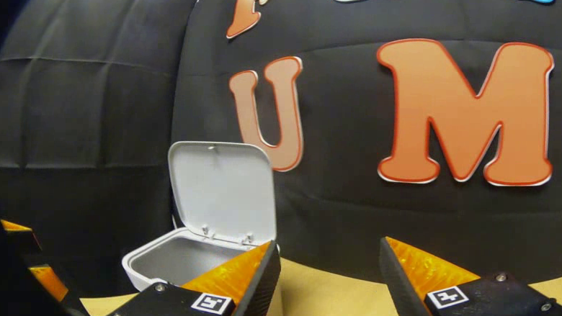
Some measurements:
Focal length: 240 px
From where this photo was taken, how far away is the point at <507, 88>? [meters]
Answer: 0.236 meters
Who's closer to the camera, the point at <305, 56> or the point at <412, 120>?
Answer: the point at <412, 120>
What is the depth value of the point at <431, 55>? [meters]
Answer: 0.318 meters
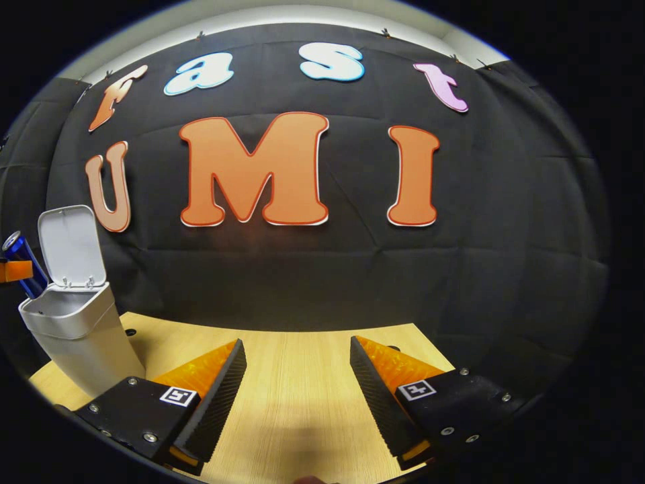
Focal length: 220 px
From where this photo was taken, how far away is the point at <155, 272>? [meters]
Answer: 0.483 meters
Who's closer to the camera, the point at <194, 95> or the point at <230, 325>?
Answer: the point at <194, 95>
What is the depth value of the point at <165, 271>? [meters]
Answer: 0.487 meters
